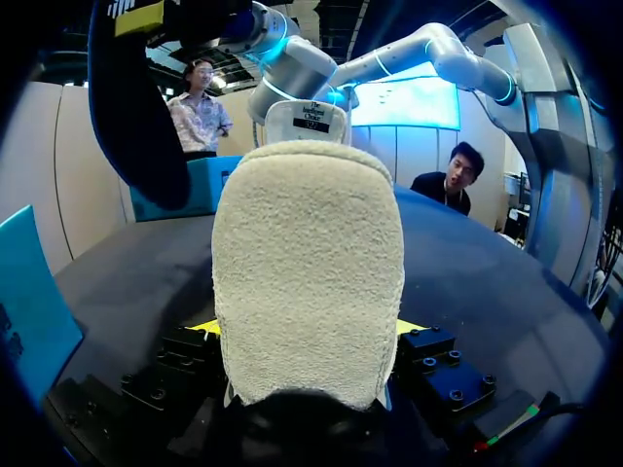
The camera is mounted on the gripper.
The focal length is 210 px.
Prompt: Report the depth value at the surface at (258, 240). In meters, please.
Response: About 0.05 m.

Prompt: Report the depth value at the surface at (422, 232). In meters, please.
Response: About 0.33 m.

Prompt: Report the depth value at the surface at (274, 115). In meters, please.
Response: About 0.15 m.

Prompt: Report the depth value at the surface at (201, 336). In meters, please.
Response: About 0.06 m.

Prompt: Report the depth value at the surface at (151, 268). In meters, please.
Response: About 0.23 m.

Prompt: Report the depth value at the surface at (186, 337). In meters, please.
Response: About 0.06 m.

